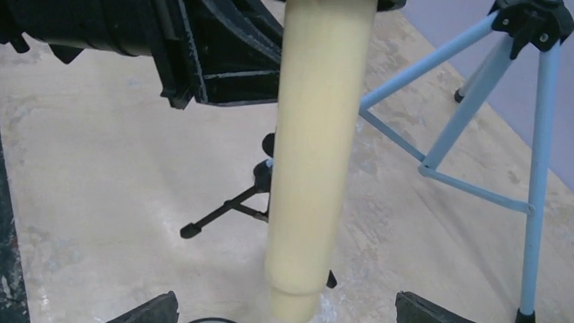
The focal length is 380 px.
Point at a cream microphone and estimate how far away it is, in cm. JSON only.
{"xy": [327, 25], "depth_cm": 13.0}
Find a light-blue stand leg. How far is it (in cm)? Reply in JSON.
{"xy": [548, 58], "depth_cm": 30.3}
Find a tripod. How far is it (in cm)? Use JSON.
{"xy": [533, 18], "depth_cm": 29.0}
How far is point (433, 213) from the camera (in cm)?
50.1
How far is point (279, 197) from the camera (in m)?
0.163
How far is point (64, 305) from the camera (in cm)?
38.9
